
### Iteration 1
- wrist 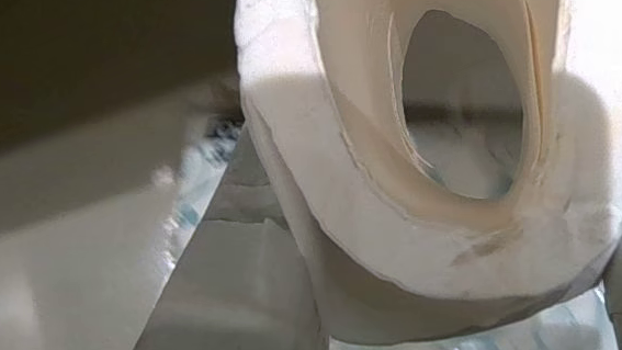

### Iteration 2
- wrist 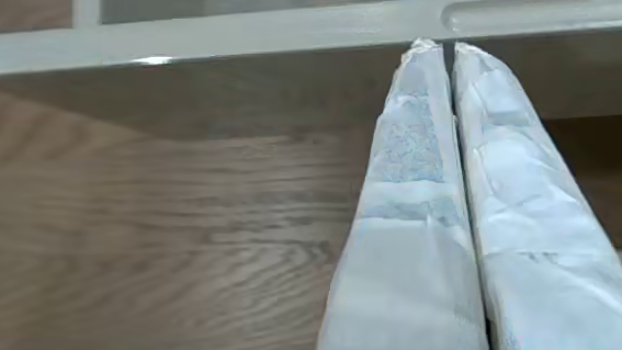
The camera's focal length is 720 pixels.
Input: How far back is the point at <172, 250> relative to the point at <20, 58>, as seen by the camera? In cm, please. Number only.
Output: 62.5
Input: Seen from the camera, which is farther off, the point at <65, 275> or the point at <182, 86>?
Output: point at <65, 275>
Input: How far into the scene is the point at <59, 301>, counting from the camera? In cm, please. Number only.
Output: 98.1
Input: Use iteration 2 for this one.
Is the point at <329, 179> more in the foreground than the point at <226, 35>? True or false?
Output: false
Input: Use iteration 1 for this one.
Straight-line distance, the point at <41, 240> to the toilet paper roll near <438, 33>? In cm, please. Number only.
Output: 18.6
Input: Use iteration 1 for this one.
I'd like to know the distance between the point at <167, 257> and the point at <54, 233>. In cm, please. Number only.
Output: 5.1
